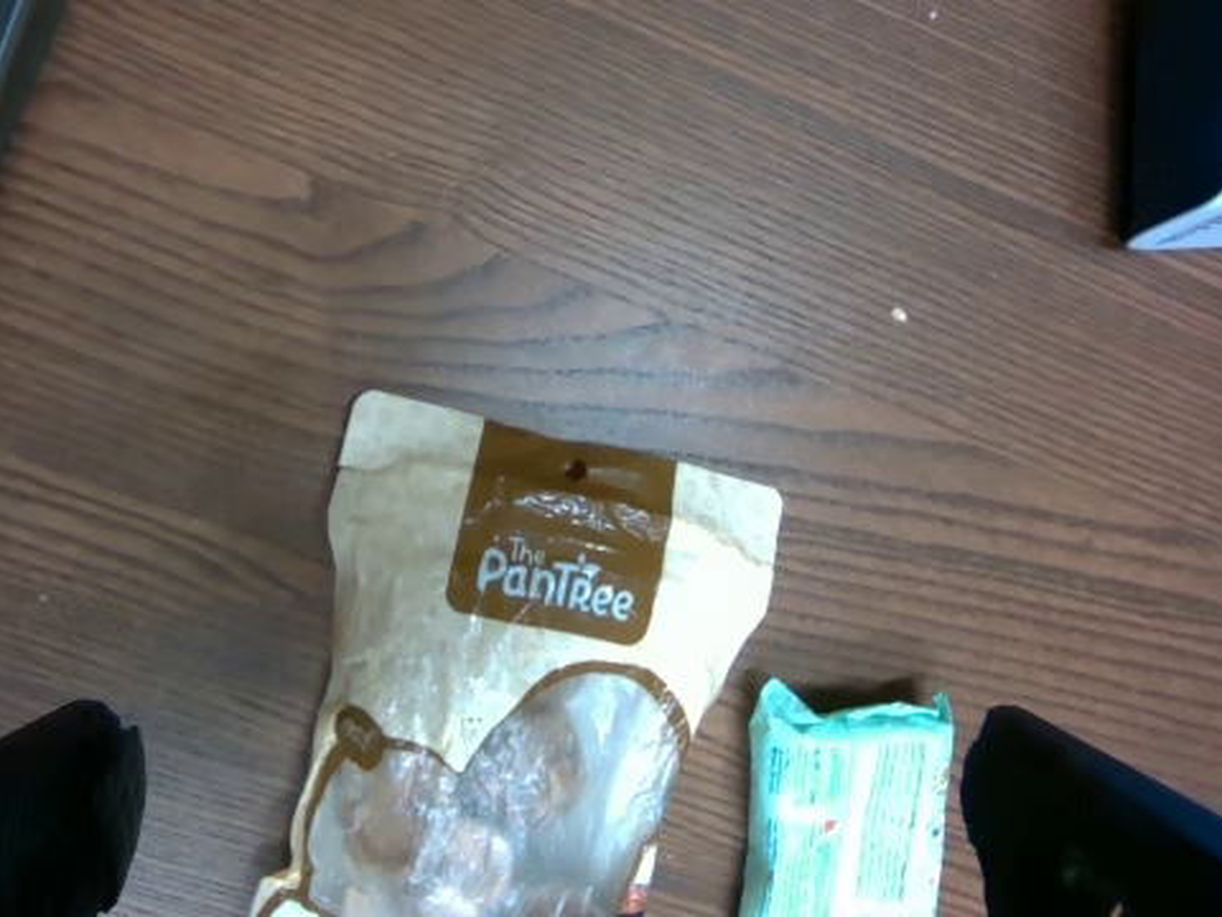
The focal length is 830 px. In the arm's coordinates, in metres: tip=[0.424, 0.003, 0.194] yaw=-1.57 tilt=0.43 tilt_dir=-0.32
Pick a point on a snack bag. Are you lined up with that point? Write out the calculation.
Snack bag: at (556, 564)
Where the gripper would land: (447, 538)
Gap right in the picture: about 0.035 m
Gap up in the picture: about -0.009 m
Picture right, in the arm's axes = (cos(yaw), sin(yaw)) = (cos(-1.57), sin(-1.57)) = (0.001, -1.000)
Picture up, in the arm's axes = (-sin(yaw), cos(yaw)) = (1.000, 0.001)
Move = gap right * picture right + gap up * picture up = 0.035 * (0.001, -1.000) + (-0.009) * (1.000, 0.001) = (-0.009, -0.035) m
Goal = tip + move = (0.424, 0.003) + (-0.009, -0.035) = (0.415, -0.032) m
Distance to move = sqrt((-0.009)^2 + (-0.035)^2) = 0.036 m
Lined up (within 0.02 m)? 0.036 >= 0.02, so no
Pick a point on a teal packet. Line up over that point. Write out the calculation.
Teal packet: at (849, 767)
Where the gripper would land: (447, 538)
Gap right in the picture: about 0.141 m
Gap up in the picture: about -0.082 m
Picture right, in the arm's axes = (cos(yaw), sin(yaw)) = (cos(-1.57), sin(-1.57)) = (0.001, -1.000)
Picture up, in the arm's axes = (-sin(yaw), cos(yaw)) = (1.000, 0.001)
Move = gap right * picture right + gap up * picture up = 0.141 * (0.001, -1.000) + (-0.082) * (1.000, 0.001) = (-0.082, -0.141) m
Goal = tip + move = (0.424, 0.003) + (-0.082, -0.141) = (0.342, -0.138) m
Distance to move = sqrt((-0.082)^2 + (-0.141)^2) = 0.163 m
Already lined up (within 0.02 m)? 0.163 >= 0.02, so no
